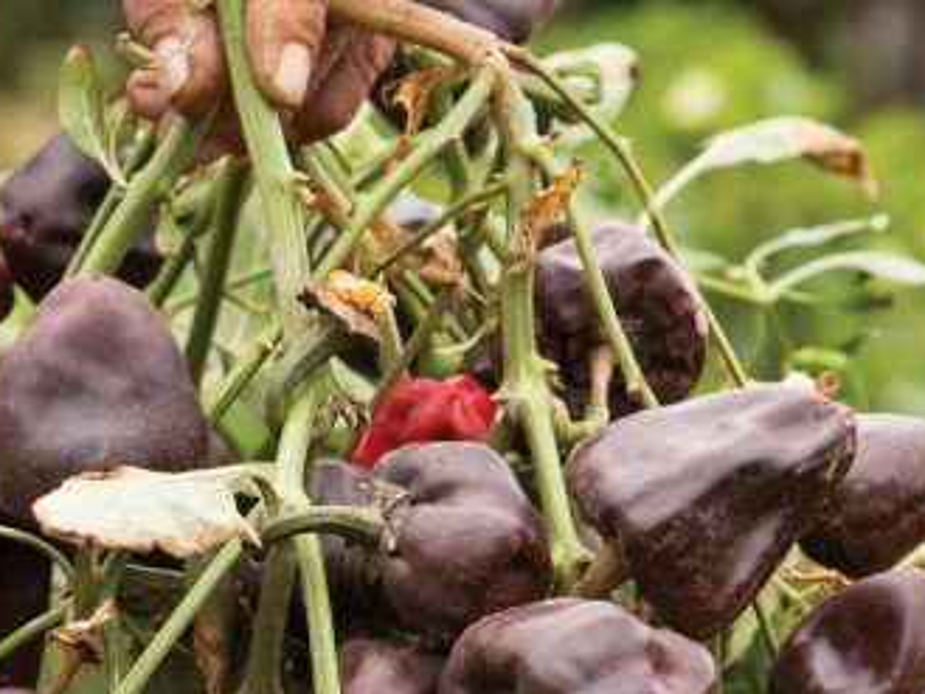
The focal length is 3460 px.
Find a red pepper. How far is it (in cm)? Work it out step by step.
Pixel: (425, 417)
Endpoints: (355, 445), (493, 394)
Size in the image = sqrt((493 - 355)^2 + (445 - 394)^2) = 147 px
Physical size ≈ 3.7 cm
Depth = focal length * physical size / size in the image = 3460 * 3.7 / 147 = 87.1 cm
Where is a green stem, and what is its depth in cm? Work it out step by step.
Pixel: (215, 271)
Endpoints: (195, 383), (237, 167)
Size in the image = sqrt((237 - 195)^2 + (383 - 167)^2) = 220 px
Physical size ≈ 5.8 cm
Depth = focal length * physical size / size in the image = 3460 * 5.8 / 220 = 91.2 cm
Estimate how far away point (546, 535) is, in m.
0.822
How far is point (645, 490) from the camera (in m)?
0.797
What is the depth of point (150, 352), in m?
0.829
